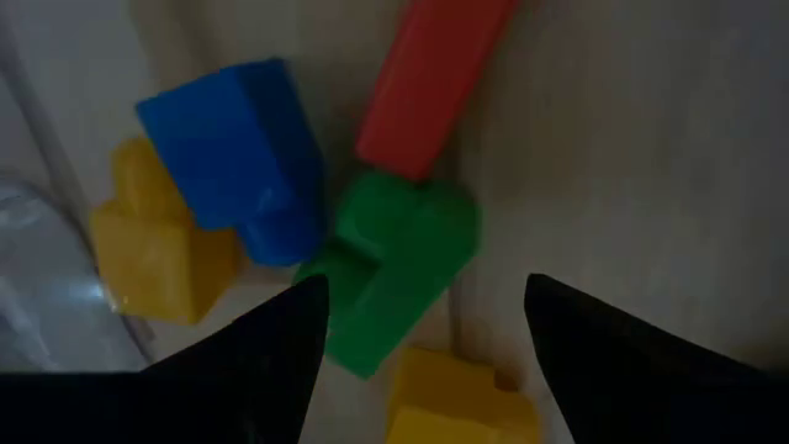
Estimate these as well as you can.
What's the vertical misalignment between the gripper heading and the red block near (450, 30), seen in the wrist cam? (in centimeters) Round it. up by 7 cm
How far in the gripper's pointing direction does the red block near (450, 30) lie beyond the fingertips? (in centimeters) Round it. 2 cm
The small green plastic brick near (401, 250): lateral and vertical shift needed to align the TCP? (in centimeters) Round it. left by 1 cm / up by 1 cm
Moving forward 3 cm along where it's aimed, does the hand stay short of the small green plastic brick near (401, 250)? nope
